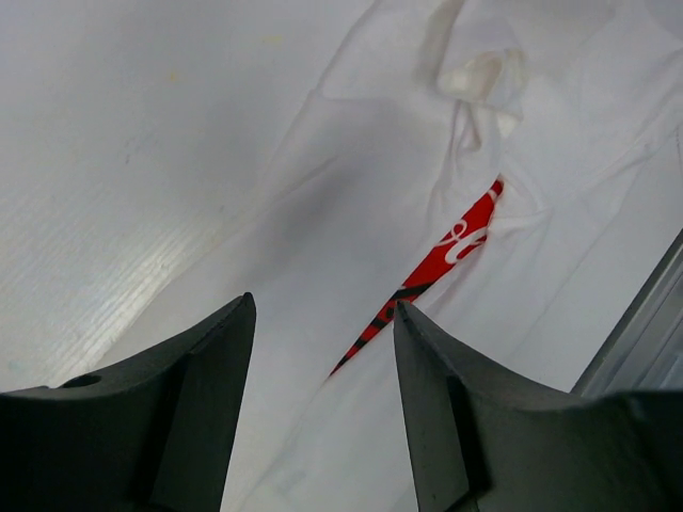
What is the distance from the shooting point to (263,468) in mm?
294

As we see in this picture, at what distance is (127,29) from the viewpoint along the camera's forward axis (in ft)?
0.86

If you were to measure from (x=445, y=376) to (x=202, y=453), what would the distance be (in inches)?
2.33

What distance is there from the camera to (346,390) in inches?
12.06

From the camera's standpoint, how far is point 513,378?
0.08 metres

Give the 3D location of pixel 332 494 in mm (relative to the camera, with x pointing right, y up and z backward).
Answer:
(-6, -176, -309)

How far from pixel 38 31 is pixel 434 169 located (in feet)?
0.88

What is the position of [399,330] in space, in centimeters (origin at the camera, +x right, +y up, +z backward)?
(2.0, -2.4, -14.2)

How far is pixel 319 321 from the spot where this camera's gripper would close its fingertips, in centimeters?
15.0

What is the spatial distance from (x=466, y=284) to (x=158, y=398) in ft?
0.92

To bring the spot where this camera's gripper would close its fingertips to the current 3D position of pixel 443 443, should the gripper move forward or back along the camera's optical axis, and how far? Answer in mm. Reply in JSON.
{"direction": "back", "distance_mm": 69}

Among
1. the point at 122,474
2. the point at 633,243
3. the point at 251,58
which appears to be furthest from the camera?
the point at 633,243

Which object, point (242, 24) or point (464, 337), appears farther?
point (464, 337)

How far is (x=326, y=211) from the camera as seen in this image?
0.29 metres

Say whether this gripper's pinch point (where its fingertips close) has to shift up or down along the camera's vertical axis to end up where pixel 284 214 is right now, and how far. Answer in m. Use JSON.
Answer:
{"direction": "up", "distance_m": 0.047}

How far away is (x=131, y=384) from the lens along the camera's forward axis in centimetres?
7.2

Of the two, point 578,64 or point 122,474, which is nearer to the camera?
point 122,474

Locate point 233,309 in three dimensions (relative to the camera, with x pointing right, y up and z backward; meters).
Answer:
(-0.033, -0.016, -0.128)

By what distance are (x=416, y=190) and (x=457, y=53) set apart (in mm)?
106

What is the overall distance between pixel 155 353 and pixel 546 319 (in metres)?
0.34

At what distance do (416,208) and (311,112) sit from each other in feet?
0.34

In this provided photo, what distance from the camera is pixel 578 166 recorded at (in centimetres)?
34.2

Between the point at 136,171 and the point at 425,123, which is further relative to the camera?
the point at 425,123

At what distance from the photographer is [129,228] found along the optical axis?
10.55 inches

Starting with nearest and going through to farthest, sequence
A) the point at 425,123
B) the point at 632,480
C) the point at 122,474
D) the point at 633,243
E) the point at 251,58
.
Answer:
the point at 632,480 → the point at 122,474 → the point at 251,58 → the point at 425,123 → the point at 633,243

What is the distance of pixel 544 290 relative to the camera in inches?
13.45

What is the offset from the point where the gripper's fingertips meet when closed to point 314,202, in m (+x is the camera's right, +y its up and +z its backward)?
(-0.012, 0.057, -0.139)
